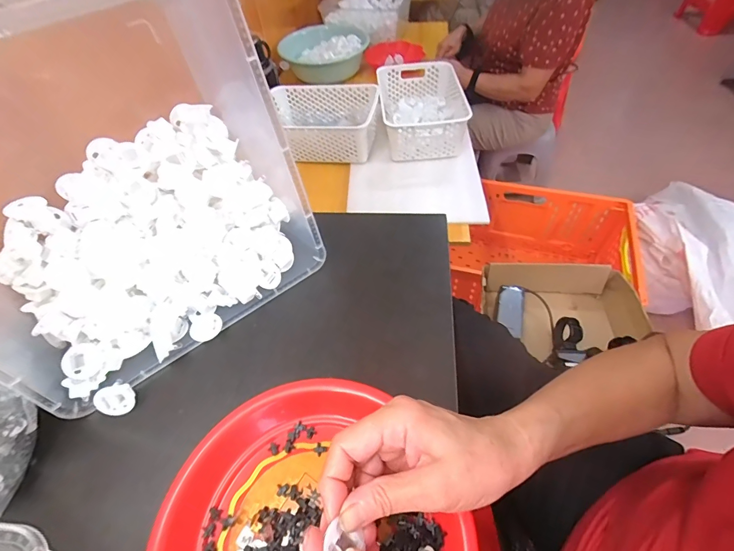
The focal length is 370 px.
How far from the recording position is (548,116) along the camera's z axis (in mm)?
1270

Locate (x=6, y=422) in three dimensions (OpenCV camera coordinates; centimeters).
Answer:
(-31.1, 12.7, 32.0)

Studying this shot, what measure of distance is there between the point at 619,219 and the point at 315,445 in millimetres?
1193

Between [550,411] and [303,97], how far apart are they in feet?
3.36

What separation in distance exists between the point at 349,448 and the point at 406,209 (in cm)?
71.8

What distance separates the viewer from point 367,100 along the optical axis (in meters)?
1.00

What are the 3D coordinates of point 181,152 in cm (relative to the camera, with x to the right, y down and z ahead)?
(-19.8, -13.2, 39.7)

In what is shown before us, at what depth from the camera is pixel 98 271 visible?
378 millimetres

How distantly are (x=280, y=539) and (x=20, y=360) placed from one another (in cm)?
27.0

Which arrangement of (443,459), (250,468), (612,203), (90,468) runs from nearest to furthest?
1. (443,459)
2. (250,468)
3. (90,468)
4. (612,203)

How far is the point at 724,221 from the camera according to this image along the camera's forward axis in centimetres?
107.4

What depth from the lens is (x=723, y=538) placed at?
0.24 meters

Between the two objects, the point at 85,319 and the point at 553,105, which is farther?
the point at 553,105

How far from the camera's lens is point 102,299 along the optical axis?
1.239 ft

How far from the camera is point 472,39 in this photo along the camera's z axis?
1193 millimetres

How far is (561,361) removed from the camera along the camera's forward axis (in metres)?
0.72

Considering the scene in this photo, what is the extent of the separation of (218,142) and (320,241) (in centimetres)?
15.2

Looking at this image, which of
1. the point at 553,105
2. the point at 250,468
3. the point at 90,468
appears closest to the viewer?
the point at 250,468

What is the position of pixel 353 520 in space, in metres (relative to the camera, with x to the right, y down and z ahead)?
(-0.008, 0.139, 0.211)

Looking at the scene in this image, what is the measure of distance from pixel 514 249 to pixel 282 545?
131.5 centimetres

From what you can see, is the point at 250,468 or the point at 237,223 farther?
the point at 237,223

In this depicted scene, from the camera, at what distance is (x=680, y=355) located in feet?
1.00
